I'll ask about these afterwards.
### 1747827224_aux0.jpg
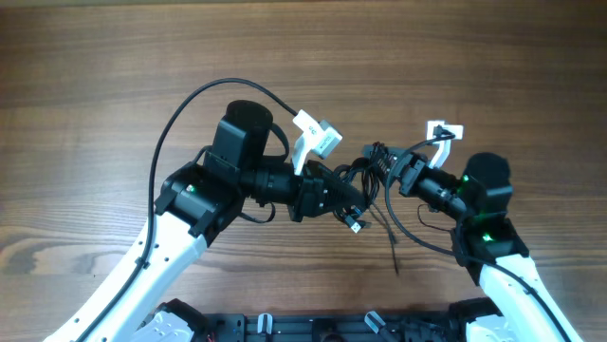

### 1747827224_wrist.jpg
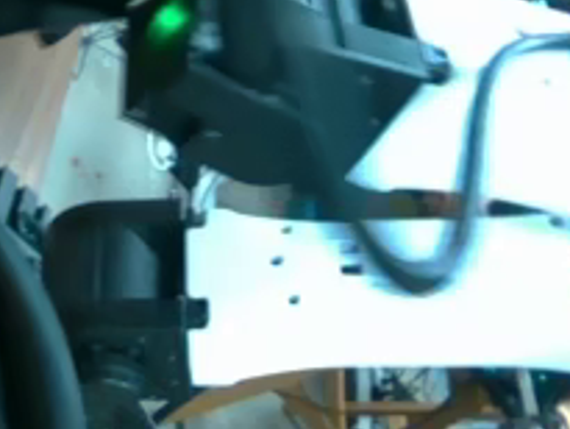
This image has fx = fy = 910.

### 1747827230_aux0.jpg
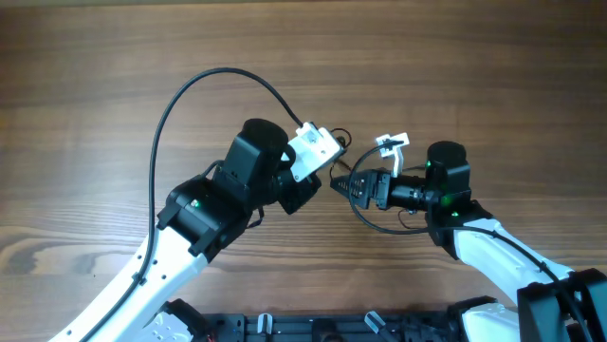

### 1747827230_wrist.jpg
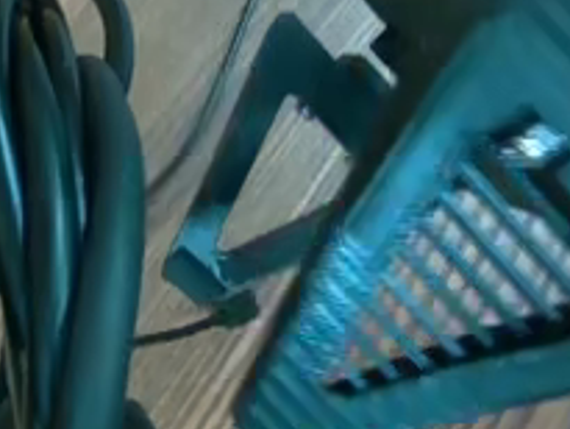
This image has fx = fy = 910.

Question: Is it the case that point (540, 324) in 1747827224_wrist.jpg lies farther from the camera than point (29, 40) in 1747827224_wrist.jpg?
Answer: no

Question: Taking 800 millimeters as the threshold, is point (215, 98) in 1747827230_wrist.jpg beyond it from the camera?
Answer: no

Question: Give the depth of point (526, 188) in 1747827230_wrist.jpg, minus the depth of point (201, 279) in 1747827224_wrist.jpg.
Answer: -235 millimeters

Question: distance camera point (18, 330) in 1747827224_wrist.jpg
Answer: 82 millimeters

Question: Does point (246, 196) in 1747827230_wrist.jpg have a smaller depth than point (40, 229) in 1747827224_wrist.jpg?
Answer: yes

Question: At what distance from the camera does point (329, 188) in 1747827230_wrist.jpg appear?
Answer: 358 millimeters

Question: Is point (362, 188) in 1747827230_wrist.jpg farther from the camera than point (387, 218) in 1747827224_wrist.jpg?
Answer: no

